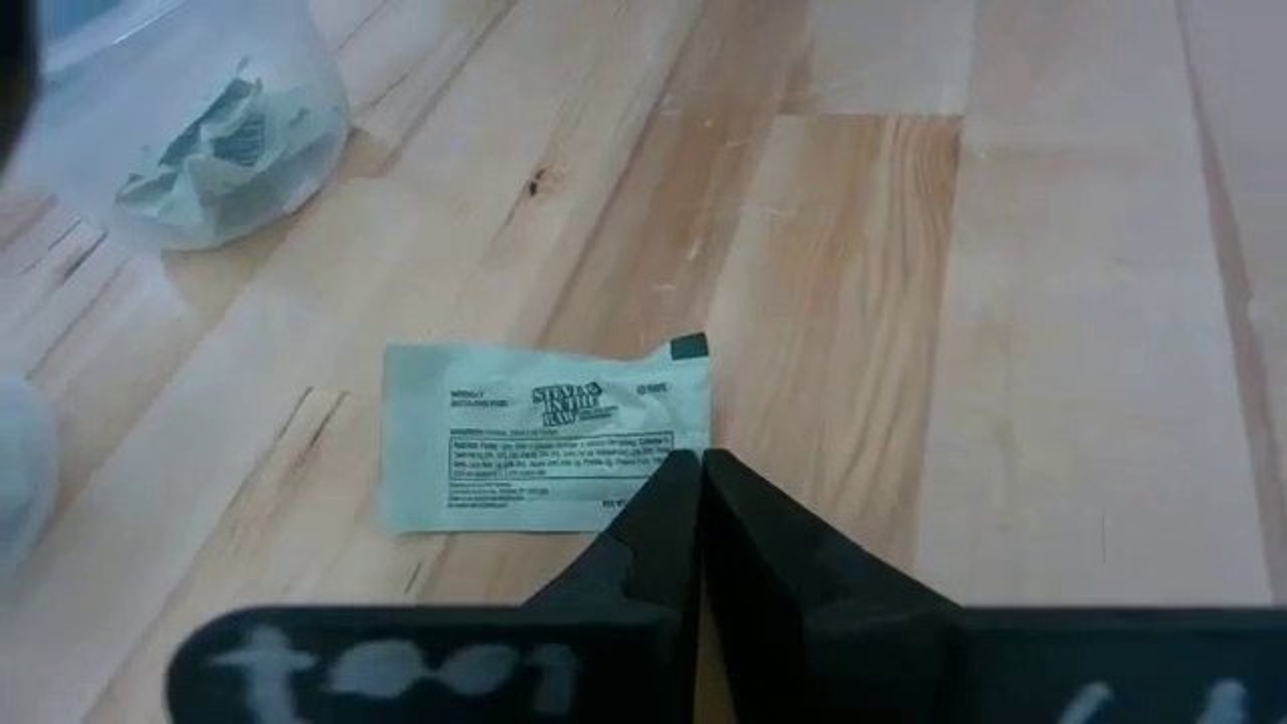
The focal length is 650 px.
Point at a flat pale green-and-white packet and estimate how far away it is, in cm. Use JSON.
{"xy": [535, 435], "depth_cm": 12.0}
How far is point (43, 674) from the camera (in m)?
0.12
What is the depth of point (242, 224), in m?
0.18
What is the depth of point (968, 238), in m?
0.13
